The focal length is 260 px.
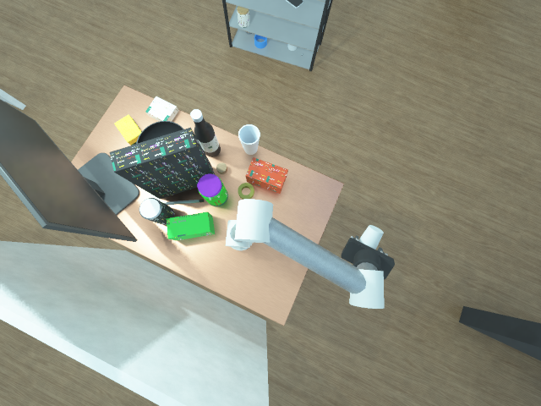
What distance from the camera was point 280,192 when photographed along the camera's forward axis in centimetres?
89.1

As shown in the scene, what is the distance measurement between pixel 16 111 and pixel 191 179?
528mm

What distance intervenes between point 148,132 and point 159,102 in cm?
12.6

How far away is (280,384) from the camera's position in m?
1.422

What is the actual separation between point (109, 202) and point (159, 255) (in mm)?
252

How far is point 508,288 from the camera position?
5.128 feet

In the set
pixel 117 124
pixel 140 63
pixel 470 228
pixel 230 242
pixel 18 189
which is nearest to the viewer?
pixel 18 189

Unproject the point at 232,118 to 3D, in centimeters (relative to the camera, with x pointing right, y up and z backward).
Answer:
(-25.5, 57.1, -176.4)

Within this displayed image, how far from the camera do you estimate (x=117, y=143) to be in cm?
93.8

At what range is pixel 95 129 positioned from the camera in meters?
0.947

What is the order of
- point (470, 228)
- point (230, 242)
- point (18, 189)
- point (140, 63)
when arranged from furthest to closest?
point (140, 63)
point (470, 228)
point (230, 242)
point (18, 189)

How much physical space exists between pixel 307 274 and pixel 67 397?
57.00 inches

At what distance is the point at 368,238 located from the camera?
76.6 cm

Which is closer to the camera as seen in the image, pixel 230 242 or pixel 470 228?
pixel 230 242

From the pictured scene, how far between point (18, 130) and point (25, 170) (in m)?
0.220

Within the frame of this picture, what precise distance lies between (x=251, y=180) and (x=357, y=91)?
1367mm

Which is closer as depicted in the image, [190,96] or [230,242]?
[230,242]

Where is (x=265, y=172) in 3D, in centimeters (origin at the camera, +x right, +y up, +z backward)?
(-1.5, 9.9, -85.4)

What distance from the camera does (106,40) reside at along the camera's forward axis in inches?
73.87

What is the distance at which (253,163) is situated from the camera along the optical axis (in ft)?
2.822

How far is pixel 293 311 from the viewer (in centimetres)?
150.5

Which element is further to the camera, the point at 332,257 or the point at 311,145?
the point at 311,145

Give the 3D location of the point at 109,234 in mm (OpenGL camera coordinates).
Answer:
(-387, -76, -625)
